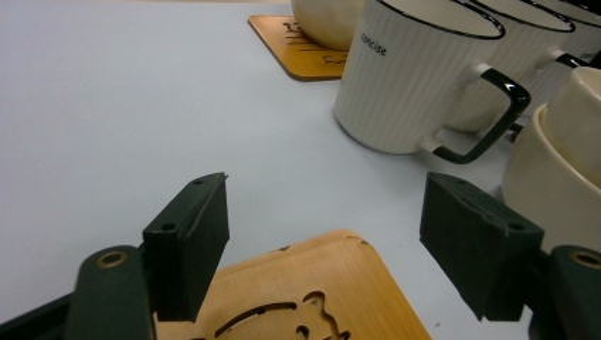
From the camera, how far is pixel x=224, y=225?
3.8 inches
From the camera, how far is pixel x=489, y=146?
7.3 inches
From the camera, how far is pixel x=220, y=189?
3.7 inches
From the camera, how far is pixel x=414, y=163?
9.3 inches
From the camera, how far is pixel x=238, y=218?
6.8 inches
